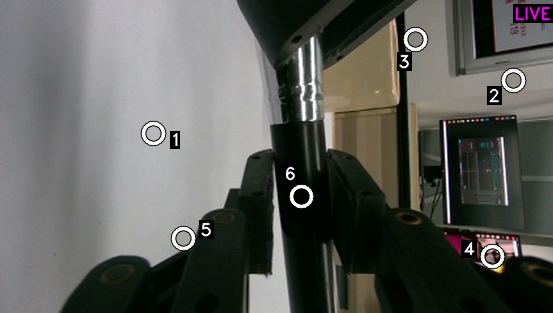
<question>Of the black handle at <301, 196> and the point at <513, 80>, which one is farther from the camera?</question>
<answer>point at <513, 80></answer>
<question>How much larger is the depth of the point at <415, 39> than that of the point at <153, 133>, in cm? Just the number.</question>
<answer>119.9</answer>
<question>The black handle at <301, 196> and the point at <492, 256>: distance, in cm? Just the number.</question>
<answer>188.4</answer>
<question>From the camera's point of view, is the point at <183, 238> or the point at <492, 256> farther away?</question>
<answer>point at <492, 256></answer>
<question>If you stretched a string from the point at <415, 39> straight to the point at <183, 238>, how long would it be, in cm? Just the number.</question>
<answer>151.7</answer>
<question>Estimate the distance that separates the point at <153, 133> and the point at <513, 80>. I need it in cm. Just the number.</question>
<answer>151.2</answer>
